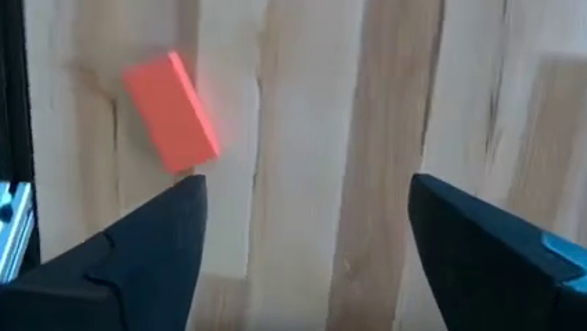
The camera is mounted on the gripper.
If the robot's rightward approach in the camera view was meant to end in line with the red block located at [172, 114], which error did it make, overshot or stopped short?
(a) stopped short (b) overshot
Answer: (b) overshot
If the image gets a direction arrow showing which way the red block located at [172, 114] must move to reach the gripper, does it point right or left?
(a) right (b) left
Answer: (a) right
